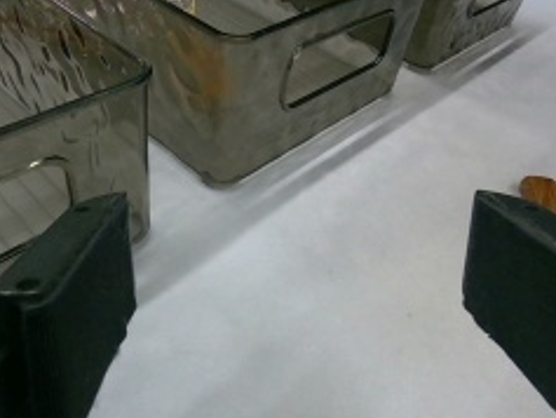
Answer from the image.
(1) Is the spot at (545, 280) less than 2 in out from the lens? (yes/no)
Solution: no
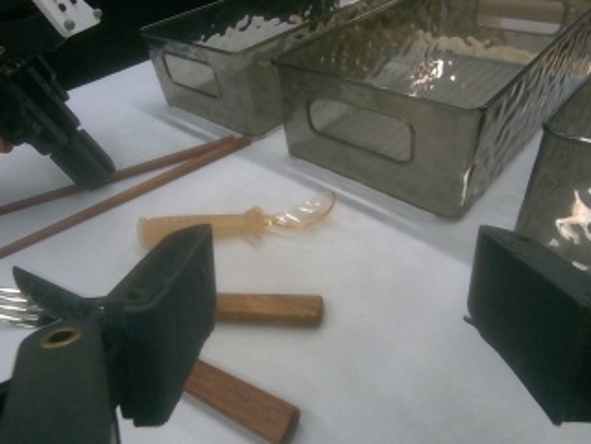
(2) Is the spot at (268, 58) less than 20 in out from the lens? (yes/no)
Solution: yes
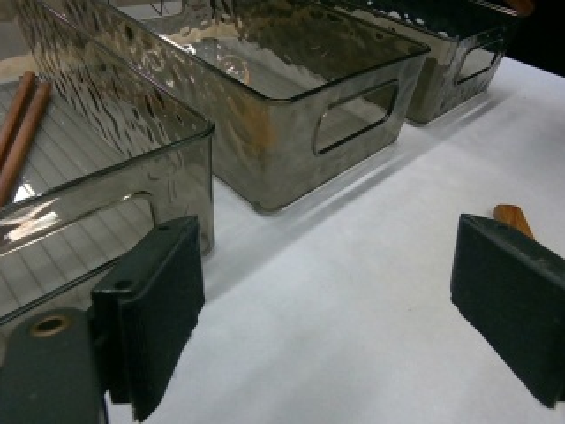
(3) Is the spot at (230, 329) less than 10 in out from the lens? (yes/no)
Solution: yes
